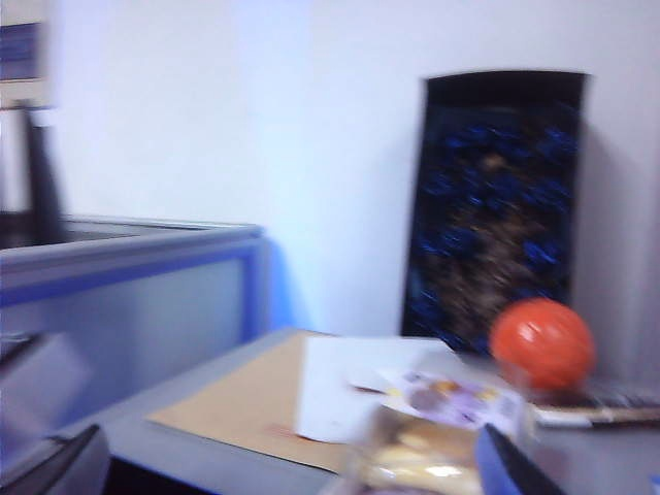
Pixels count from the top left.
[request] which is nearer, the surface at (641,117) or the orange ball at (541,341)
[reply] the orange ball at (541,341)
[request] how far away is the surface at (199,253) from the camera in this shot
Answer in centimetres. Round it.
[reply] 67 cm
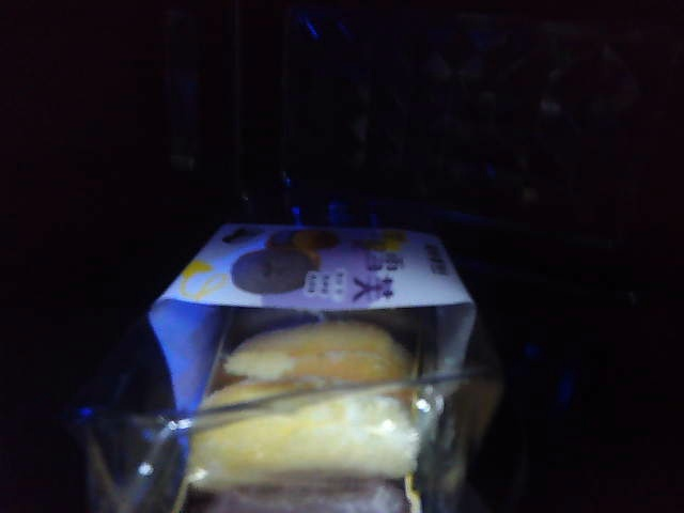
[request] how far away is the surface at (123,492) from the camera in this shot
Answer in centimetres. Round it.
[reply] 8 cm
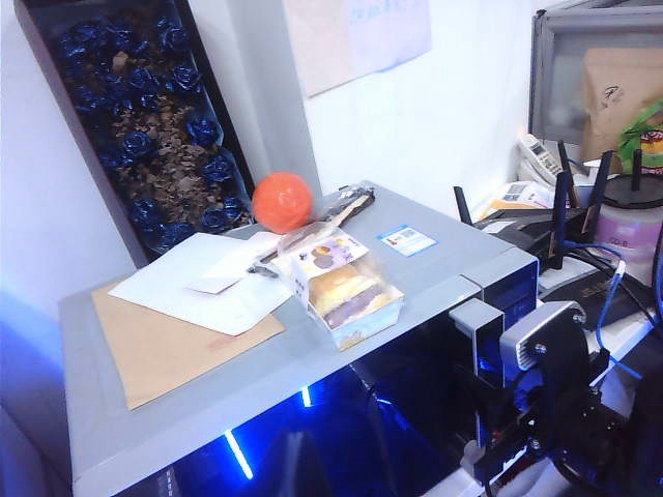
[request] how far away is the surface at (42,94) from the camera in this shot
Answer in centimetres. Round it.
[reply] 71 cm
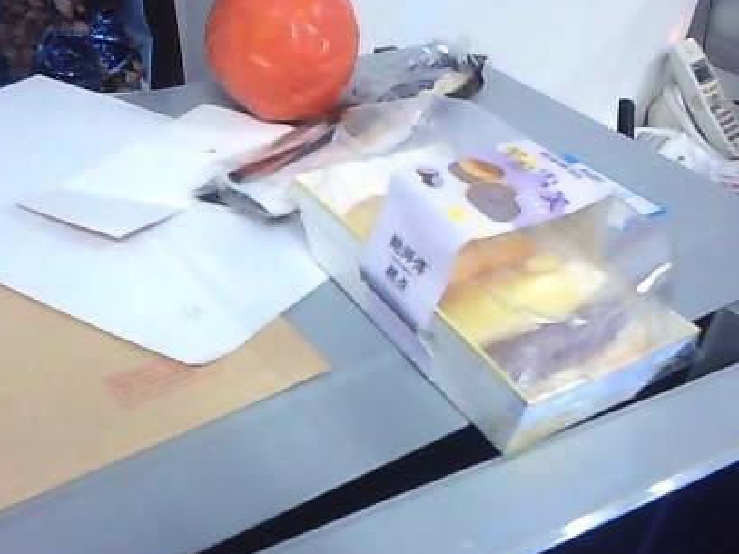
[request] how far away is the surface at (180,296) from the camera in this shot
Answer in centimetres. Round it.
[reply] 30 cm
